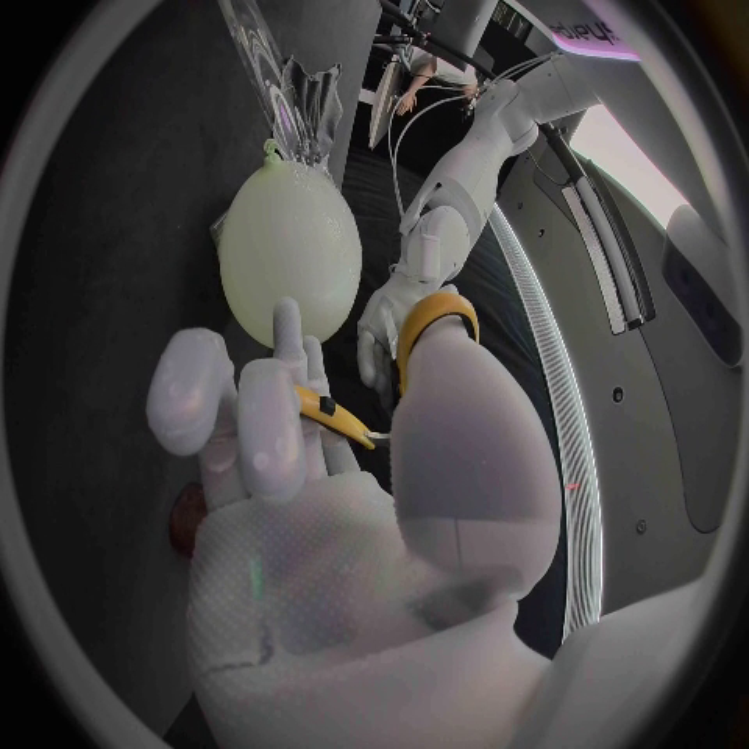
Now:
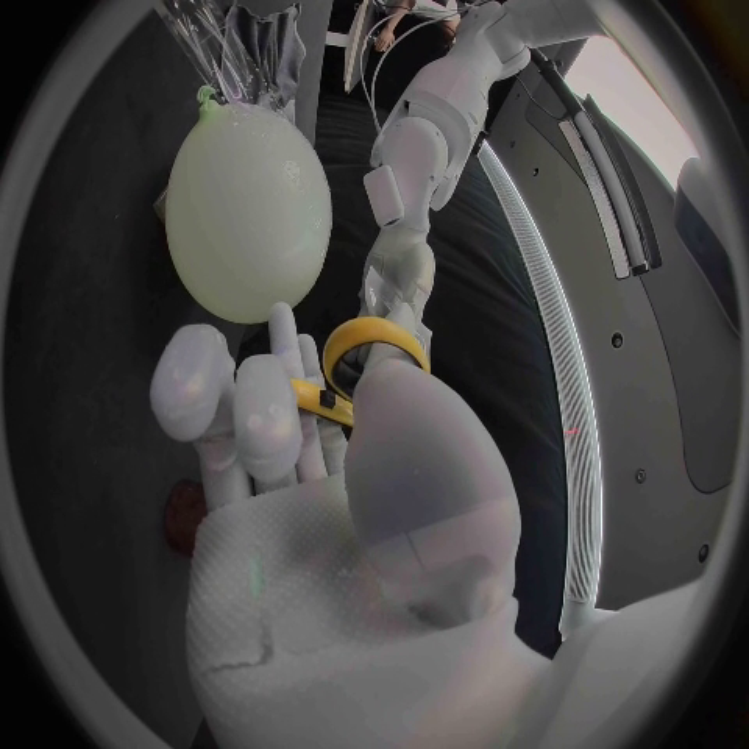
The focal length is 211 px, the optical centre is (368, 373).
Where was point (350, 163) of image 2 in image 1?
[368, 215]
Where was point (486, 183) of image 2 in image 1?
[494, 243]
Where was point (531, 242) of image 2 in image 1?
[535, 301]
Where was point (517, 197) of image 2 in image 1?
[523, 257]
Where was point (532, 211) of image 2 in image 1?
[537, 270]
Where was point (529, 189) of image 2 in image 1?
[535, 249]
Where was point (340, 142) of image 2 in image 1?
[361, 195]
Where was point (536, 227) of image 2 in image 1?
[540, 285]
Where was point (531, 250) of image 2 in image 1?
[535, 308]
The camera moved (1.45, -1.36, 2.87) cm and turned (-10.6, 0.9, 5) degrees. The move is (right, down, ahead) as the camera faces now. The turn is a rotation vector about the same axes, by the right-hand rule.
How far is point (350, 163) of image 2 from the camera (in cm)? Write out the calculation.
In image 1: (368, 215)
Lens distortion: too large to triangulate
Estimated depth ~ 113.4 cm
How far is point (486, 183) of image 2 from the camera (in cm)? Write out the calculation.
In image 1: (494, 243)
Lens distortion: too large to triangulate
Estimated depth ~ 162.6 cm
